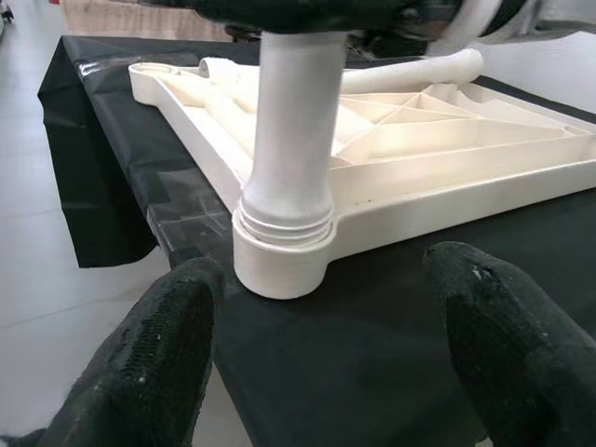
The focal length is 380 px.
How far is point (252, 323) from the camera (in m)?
0.189
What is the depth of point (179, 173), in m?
0.292
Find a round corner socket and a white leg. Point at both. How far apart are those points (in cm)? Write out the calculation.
Round corner socket: at (276, 272), depth ≈ 19.1 cm
White leg: at (284, 213), depth ≈ 17.5 cm
Offset in the image plane ≈ 3.0 cm
Depth offset = 19.1 − 17.5 = 1.6 cm
Distance = √(offset in the image plane² + depth offset²) = √(3.0² + 1.6²) = 3.4 cm
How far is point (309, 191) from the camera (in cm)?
17.5
